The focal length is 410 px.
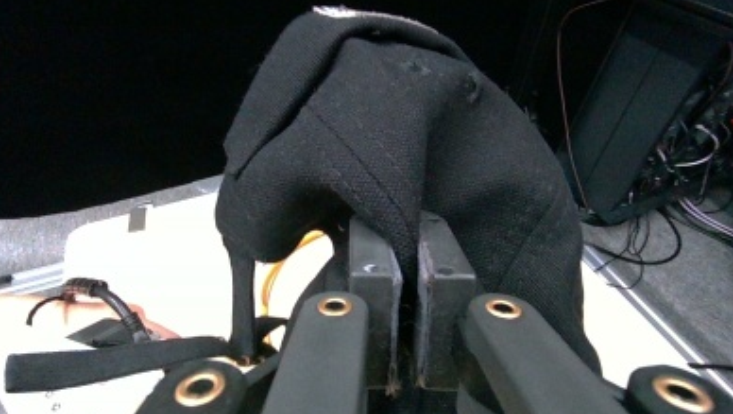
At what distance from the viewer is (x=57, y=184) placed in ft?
3.71

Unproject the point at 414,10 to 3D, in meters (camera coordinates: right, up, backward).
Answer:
(0.138, 0.567, -1.189)

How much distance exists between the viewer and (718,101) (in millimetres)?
1361

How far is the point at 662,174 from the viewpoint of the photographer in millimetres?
1441

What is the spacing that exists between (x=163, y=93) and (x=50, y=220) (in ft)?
2.35

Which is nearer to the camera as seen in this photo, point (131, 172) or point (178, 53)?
point (178, 53)

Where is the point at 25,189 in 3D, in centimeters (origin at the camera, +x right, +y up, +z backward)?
(-95.4, 4.8, -110.8)

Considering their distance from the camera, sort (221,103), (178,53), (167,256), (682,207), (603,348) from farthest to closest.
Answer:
(682,207) → (221,103) → (178,53) → (167,256) → (603,348)

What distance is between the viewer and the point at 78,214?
4.529 ft

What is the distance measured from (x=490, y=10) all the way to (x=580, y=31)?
0.29 meters

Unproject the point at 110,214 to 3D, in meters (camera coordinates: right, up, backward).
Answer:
(-0.820, -0.024, -1.280)

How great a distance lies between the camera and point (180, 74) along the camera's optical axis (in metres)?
1.05

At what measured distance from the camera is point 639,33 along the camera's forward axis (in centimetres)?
114.8

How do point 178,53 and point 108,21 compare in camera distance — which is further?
point 178,53

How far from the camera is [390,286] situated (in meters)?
0.08

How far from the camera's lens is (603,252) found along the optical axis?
143.5cm

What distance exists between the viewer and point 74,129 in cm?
104.2

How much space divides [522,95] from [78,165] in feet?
4.67

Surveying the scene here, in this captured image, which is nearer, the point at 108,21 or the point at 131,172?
the point at 108,21

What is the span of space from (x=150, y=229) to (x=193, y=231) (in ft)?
0.19

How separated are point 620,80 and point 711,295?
740 mm

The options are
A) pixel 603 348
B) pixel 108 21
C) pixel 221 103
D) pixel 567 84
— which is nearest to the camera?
pixel 603 348

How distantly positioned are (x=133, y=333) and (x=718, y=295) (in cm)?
166.5
